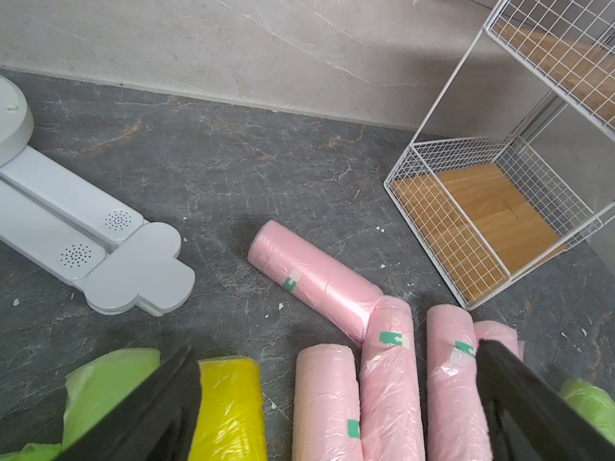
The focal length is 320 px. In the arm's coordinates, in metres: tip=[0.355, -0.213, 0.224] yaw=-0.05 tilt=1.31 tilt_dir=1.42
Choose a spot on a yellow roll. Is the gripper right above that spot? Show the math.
Yellow roll: pixel (228, 456)
Spot straight below the gripper: (247, 460)
Offset right in the image: about -0.012 m
Offset up in the image: about 0.000 m
Image right, in the arm's axes = (cos(yaw), sin(yaw)) = (cos(-0.05), sin(-0.05)) = (0.999, -0.050)
Image up, in the arm's axes = (-sin(yaw), cos(yaw)) = (0.050, 0.999)
Move = offset right * image right + offset up * image up = -0.012 * (0.999, -0.050) + 0.000 * (0.050, 0.999) = (-0.012, 0.001) m
Target = tip + move = (0.355, -0.213) + (-0.012, 0.001) = (0.343, -0.212) m
Distance to move = sqrt((-0.012)^2 + 0.001^2) = 0.012 m
Lined up (within 0.02 m)? 0.012 < 0.02, so yes
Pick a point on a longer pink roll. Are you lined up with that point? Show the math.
Longer pink roll: pixel (310, 275)
Spot straight below the gripper: (247, 460)
Offset right in the image: about 0.032 m
Offset up in the image: about 0.129 m
Image right, in the arm's axes = (cos(yaw), sin(yaw)) = (cos(-0.05), sin(-0.05)) = (0.999, -0.050)
Image up, in the arm's axes = (-sin(yaw), cos(yaw)) = (0.050, 0.999)
Move = offset right * image right + offset up * image up = 0.032 * (0.999, -0.050) + 0.129 * (0.050, 0.999) = (0.038, 0.127) m
Target = tip + move = (0.355, -0.213) + (0.038, 0.127) = (0.393, -0.086) m
Distance to move = sqrt(0.038^2 + 0.127^2) = 0.133 m
Lined up (within 0.02 m)? 0.133 >= 0.02, so no
